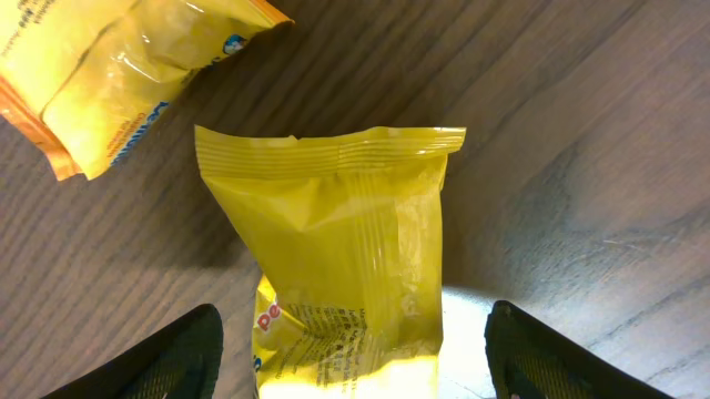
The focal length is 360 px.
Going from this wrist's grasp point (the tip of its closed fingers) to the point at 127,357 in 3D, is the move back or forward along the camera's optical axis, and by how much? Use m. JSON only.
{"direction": "back", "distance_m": 0.031}

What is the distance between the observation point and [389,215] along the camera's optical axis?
0.279ft

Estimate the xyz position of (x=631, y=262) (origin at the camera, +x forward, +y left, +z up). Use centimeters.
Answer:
(10.3, -8.1, -1.9)

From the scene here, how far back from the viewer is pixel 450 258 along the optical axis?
0.109 m

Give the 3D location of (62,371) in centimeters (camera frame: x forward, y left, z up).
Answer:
(13.7, 11.1, -6.7)

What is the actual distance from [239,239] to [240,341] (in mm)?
38

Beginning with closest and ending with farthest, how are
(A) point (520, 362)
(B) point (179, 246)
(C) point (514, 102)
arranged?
(A) point (520, 362) → (C) point (514, 102) → (B) point (179, 246)

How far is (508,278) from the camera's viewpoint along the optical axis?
4.28 inches

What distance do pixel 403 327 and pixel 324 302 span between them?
0.021 metres

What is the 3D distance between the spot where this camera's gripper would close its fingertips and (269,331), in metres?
0.023

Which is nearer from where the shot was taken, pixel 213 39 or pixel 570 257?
pixel 213 39

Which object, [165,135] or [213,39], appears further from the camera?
[165,135]

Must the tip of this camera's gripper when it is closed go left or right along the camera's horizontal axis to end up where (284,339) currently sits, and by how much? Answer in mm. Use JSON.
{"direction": "left", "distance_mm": 18}

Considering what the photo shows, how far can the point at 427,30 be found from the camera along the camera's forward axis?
9.5 centimetres

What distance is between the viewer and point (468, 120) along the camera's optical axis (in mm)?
99

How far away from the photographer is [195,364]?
81 millimetres

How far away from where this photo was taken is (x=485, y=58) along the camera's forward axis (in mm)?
95

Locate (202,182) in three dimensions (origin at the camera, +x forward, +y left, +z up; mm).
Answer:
(113, 47, 5)

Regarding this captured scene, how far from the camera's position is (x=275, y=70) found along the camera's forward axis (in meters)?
0.102

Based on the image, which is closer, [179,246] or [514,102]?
[514,102]

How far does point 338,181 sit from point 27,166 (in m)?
0.109

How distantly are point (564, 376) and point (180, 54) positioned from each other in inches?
4.11

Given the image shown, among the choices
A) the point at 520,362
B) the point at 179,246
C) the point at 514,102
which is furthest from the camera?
the point at 179,246

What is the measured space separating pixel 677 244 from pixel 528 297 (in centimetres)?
4.3

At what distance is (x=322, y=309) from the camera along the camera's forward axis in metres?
0.091

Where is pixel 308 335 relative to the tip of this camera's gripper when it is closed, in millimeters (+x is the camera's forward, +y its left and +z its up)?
(1, 11, -2)

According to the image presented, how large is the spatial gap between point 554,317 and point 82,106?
0.468 ft
